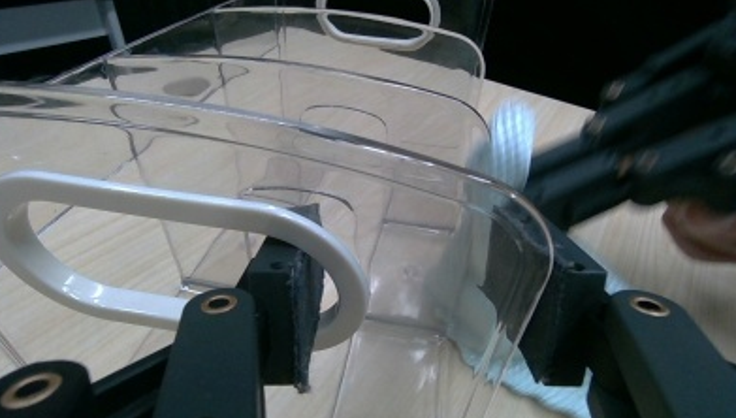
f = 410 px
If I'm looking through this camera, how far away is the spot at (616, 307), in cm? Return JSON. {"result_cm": 6.5}
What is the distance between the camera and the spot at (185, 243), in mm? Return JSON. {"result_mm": 251}
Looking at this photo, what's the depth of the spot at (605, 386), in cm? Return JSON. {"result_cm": 6.8}
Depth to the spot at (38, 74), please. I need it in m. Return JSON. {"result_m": 1.901}
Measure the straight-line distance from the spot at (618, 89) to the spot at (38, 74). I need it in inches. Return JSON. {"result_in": 96.8}
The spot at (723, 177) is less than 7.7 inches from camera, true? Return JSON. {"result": true}
